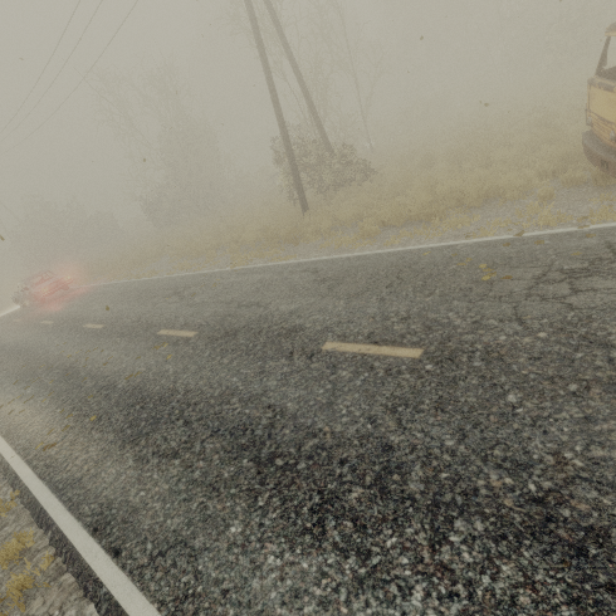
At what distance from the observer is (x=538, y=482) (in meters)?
3.01

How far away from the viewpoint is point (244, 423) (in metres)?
4.94

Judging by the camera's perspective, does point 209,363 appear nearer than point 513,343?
No

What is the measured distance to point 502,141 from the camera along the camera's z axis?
13.5 m

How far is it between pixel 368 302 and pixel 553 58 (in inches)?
1002

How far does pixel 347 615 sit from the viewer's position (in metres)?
2.69

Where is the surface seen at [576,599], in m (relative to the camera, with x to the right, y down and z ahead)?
(1.53, 1.67, 2.36)

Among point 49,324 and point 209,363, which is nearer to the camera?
point 209,363

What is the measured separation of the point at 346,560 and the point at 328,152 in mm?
16082

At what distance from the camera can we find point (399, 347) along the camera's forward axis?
5.14m

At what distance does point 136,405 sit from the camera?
21.1ft

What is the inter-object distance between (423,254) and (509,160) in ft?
17.9

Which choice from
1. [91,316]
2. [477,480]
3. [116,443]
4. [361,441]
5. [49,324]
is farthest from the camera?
[49,324]

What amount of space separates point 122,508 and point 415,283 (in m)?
5.21

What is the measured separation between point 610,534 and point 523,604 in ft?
2.32

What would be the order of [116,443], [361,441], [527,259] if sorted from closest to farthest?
[361,441] → [116,443] → [527,259]

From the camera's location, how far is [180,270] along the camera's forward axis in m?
15.9

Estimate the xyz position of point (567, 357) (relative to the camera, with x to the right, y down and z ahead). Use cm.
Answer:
(248, 48, 399)

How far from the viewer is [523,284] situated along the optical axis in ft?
17.9

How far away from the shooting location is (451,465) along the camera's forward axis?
3382mm

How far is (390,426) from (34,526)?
4739 mm
